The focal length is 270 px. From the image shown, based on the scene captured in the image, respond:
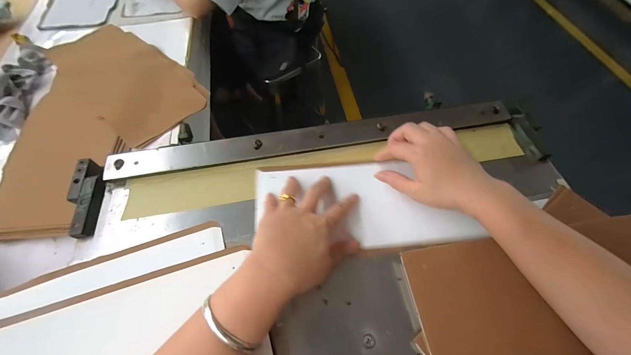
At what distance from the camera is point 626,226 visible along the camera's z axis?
33.0cm

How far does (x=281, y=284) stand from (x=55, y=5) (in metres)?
1.041

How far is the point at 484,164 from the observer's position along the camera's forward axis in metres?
0.378

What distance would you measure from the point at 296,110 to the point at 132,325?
4.218 feet

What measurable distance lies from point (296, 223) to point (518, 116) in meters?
0.383

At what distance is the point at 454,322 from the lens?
26.6 centimetres

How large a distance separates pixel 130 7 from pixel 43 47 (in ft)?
0.780

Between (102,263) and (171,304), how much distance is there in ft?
0.397

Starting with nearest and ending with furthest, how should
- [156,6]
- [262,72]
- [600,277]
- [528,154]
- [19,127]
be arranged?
[600,277] < [528,154] < [19,127] < [156,6] < [262,72]

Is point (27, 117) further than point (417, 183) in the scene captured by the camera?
Yes

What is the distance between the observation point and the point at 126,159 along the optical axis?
36.3 centimetres

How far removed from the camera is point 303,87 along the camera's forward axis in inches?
54.29

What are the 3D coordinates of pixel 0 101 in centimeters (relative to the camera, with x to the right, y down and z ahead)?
(-61.7, -14.8, 52.6)

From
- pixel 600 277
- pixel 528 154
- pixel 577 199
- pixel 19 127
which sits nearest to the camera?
pixel 600 277

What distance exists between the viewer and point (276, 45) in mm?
915

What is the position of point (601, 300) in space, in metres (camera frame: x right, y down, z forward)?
(0.235, 0.101, 0.221)

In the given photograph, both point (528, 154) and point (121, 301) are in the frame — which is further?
point (528, 154)

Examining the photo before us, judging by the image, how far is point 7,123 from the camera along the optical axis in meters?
0.529

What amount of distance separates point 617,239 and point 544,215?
17.8cm

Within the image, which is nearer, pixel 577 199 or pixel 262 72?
pixel 577 199

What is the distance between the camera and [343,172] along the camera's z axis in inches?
14.63

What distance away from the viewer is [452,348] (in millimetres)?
257

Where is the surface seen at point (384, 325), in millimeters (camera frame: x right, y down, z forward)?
(72, 154, 281)
